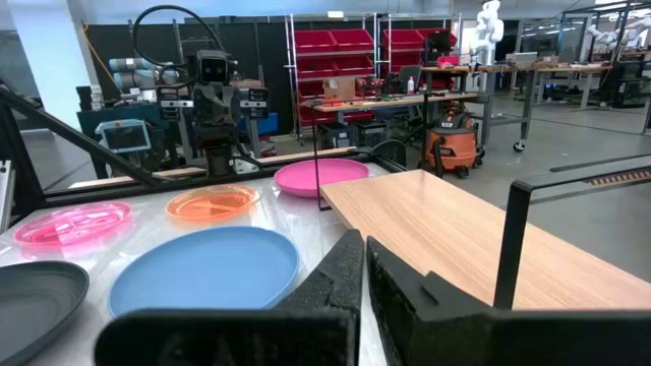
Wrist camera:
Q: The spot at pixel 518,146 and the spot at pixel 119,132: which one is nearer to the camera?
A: spot at pixel 119,132
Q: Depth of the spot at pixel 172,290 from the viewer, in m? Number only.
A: 0.36
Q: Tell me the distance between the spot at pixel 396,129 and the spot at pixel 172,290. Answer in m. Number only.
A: 3.19
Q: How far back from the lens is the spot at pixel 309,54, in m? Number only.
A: 3.60
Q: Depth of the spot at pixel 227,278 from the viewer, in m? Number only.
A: 0.38
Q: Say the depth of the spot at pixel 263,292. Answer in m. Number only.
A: 0.35
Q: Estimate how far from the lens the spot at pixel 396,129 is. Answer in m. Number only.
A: 3.36
